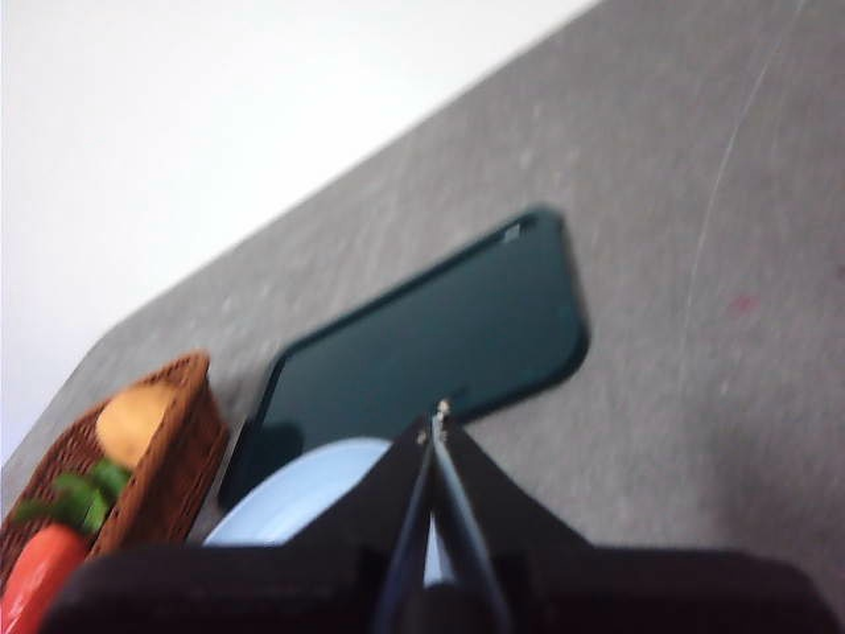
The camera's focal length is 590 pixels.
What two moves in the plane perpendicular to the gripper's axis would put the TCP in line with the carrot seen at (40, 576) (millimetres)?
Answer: left by 261 millimetres, down by 232 millimetres
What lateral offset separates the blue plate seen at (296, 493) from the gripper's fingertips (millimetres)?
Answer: left by 73 millimetres
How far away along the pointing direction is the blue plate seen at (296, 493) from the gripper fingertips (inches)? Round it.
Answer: 6 inches
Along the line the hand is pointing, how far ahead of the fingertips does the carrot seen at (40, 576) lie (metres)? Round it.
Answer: 0.20 metres
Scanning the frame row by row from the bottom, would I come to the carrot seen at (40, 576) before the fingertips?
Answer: yes
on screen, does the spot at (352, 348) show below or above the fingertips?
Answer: above
